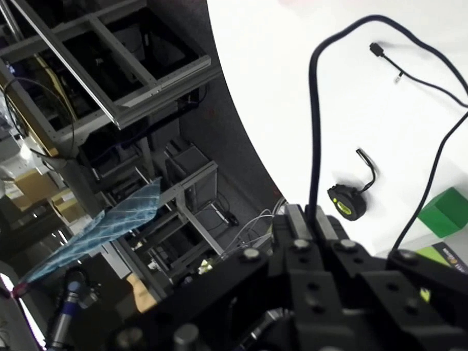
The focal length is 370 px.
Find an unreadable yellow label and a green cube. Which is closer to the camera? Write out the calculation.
Unreadable yellow label: at (344, 207), depth ≈ 82.2 cm
Green cube: at (447, 212), depth ≈ 57.3 cm
Comparison: 57.3 < 82.2
Answer: green cube
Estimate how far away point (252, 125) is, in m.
1.035
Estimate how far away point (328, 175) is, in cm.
86.7
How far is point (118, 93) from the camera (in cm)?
320.7
